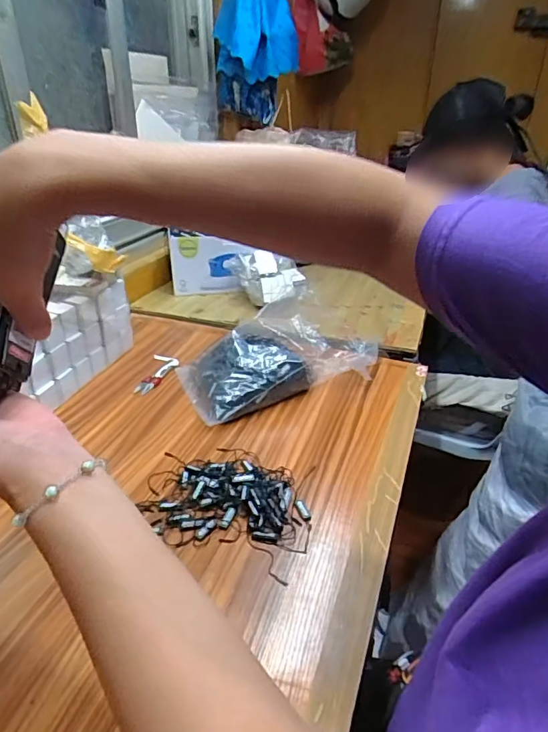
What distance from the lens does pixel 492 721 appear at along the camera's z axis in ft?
0.857

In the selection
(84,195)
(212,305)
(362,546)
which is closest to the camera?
(84,195)

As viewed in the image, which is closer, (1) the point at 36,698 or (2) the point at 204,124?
(1) the point at 36,698

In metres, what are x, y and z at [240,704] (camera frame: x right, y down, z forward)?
(-0.017, 0.173, 0.242)

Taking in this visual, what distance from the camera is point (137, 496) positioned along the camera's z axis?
0.561 meters

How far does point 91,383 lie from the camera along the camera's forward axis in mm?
767

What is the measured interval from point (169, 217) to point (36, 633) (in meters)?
0.375

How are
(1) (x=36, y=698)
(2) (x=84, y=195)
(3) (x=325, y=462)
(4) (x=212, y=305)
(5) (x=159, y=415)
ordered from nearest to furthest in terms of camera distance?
1. (2) (x=84, y=195)
2. (1) (x=36, y=698)
3. (3) (x=325, y=462)
4. (5) (x=159, y=415)
5. (4) (x=212, y=305)

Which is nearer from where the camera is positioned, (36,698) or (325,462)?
(36,698)

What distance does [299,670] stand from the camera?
0.389m

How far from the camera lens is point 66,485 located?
27.9 centimetres

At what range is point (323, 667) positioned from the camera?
0.391m

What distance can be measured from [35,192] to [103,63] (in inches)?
40.17

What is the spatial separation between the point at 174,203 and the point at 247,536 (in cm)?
36.2

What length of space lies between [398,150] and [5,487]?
2283 millimetres

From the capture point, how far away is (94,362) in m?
0.784

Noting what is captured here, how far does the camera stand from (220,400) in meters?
0.672

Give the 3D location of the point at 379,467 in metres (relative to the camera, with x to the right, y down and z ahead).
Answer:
(0.135, 0.129, 0.606)

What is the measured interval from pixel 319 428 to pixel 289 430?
45 millimetres

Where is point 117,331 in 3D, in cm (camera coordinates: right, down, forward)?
(-27.3, -6.0, 83.0)

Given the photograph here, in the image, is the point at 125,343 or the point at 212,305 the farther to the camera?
the point at 212,305

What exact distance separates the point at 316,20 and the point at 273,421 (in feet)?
5.504

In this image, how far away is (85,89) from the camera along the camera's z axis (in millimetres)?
1029
